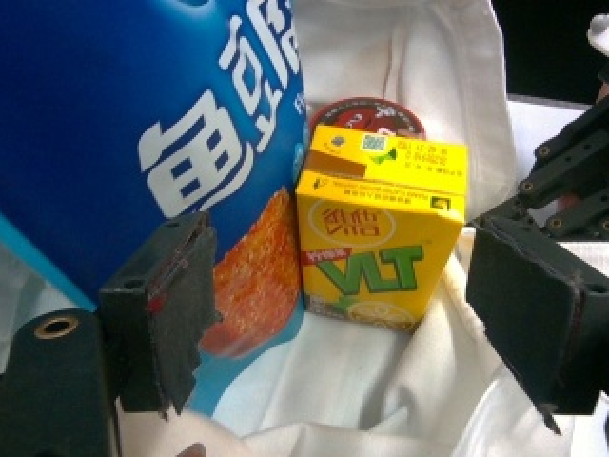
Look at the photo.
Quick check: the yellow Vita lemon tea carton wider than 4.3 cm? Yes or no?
Yes
